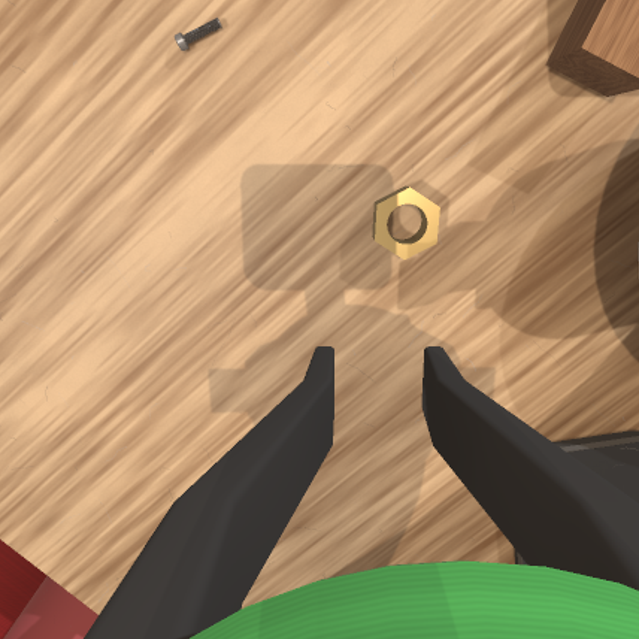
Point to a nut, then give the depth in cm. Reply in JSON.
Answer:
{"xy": [420, 236], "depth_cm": 19.5}

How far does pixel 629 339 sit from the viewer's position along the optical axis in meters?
0.22

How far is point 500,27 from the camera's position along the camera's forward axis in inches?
7.02

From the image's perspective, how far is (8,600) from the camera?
0.38m

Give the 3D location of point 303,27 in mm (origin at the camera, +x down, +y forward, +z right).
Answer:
(-115, 181, -6)

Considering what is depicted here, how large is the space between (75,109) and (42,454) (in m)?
0.16

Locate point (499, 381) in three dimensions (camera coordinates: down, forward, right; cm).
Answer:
(2.9, 22.6, 8.6)

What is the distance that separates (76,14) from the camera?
0.599 feet

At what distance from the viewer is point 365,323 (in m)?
0.22

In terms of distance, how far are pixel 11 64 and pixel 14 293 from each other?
9.5 cm

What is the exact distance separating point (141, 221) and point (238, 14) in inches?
3.66

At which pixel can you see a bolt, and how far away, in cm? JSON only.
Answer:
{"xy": [196, 33], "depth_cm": 17.9}

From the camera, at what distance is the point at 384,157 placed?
0.20 m

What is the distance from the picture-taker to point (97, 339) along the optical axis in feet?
0.74

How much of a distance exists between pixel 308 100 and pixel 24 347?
0.17m

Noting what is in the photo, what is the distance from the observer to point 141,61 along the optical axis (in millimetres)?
187
